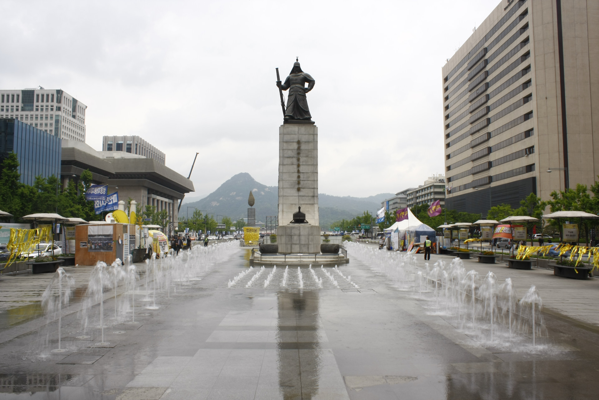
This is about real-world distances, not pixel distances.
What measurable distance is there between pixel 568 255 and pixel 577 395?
87.5ft

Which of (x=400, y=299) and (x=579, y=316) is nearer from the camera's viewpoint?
(x=579, y=316)

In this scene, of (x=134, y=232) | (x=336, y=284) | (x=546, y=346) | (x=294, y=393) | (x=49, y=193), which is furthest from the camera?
(x=49, y=193)

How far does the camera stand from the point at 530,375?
5.87 m

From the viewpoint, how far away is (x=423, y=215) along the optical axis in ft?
246

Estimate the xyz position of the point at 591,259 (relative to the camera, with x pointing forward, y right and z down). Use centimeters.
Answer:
(2470, 1739, 356)

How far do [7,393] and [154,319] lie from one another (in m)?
4.27

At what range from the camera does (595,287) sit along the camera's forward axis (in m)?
15.1

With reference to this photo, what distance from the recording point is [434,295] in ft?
43.1

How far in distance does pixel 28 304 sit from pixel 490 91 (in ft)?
269

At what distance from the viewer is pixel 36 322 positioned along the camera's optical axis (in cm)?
920

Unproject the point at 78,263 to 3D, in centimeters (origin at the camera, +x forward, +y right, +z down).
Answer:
(2430, -1295, 374)

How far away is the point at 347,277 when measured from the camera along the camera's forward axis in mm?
17891

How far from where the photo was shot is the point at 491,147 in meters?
77.4

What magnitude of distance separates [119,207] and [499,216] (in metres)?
44.2

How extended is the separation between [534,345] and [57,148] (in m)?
80.9

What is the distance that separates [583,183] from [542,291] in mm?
57285

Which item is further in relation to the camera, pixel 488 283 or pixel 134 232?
pixel 134 232

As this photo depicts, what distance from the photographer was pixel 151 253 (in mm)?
32188

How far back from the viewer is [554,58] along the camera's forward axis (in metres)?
62.3

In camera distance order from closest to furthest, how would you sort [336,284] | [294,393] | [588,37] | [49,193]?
[294,393] < [336,284] < [49,193] < [588,37]

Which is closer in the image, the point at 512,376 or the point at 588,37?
the point at 512,376

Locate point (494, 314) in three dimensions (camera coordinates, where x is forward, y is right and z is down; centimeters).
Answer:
(1017, 478, 281)
